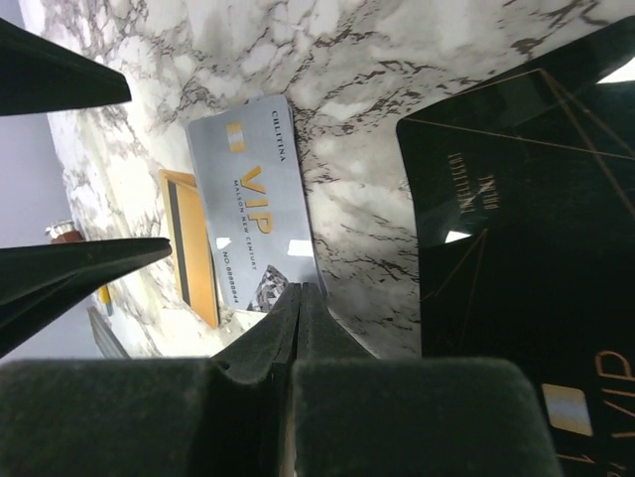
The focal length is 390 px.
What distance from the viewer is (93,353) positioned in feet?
2.344

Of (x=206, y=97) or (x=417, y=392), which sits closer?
(x=417, y=392)

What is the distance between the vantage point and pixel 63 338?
67.6 cm

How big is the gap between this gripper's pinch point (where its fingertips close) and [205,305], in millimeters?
115

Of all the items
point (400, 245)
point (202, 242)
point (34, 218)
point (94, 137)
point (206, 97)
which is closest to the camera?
point (400, 245)

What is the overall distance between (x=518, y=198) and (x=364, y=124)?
5.1 cm

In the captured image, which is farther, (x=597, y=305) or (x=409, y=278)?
(x=409, y=278)

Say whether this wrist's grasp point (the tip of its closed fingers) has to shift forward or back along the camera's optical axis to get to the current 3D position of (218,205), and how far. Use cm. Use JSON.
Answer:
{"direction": "forward", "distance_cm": 2.8}

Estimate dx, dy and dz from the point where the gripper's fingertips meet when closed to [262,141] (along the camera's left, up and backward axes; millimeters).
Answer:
(16, 57, 0)

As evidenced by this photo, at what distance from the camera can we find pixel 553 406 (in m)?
0.089

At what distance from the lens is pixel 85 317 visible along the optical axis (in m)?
0.693

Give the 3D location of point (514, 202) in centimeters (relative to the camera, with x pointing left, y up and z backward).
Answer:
(-4.3, 0.8, -8.5)

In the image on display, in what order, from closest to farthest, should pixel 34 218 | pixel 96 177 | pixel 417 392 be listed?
pixel 417 392, pixel 96 177, pixel 34 218

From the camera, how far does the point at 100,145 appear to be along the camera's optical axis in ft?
1.162

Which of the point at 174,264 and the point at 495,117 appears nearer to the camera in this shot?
the point at 495,117

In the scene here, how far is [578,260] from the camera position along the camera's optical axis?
0.078m

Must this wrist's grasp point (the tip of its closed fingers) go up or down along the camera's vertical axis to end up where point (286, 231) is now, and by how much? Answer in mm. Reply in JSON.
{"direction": "up", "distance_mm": 23}

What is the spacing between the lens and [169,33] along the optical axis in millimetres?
197

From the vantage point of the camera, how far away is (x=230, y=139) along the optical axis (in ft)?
0.523

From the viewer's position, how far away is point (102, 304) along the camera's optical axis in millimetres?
556

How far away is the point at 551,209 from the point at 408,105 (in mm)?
45

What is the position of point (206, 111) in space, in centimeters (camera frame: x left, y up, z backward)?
(5.5, 6.2, -18.7)

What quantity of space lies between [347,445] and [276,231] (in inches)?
5.15

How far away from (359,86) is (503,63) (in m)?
0.042

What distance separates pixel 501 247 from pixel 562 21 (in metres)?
0.047

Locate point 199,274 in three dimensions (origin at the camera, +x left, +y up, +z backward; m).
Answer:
(0.074, -0.021, -0.238)
